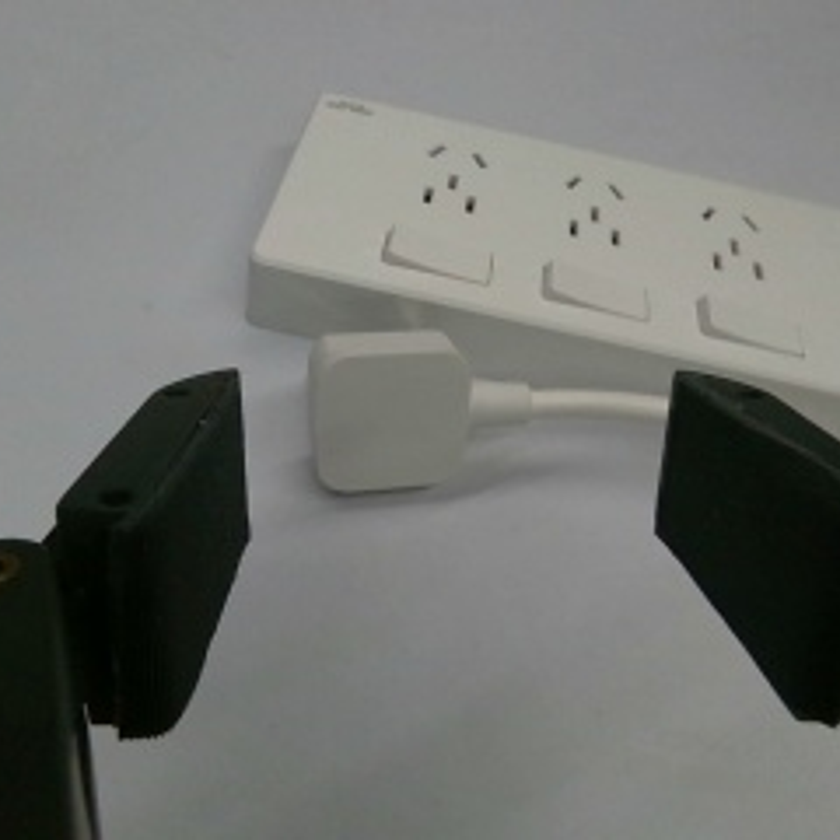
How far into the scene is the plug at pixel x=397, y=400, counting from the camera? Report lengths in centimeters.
About 17.1 cm.
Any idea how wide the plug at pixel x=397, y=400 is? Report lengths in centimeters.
Around 3.6 cm, I'd say.
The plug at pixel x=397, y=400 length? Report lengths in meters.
Estimated 0.052 m.
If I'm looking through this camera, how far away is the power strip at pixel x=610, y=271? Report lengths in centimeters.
It's 21.4 cm away.
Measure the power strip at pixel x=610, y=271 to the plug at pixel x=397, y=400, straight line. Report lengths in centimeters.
Somewhere around 8.3 cm.
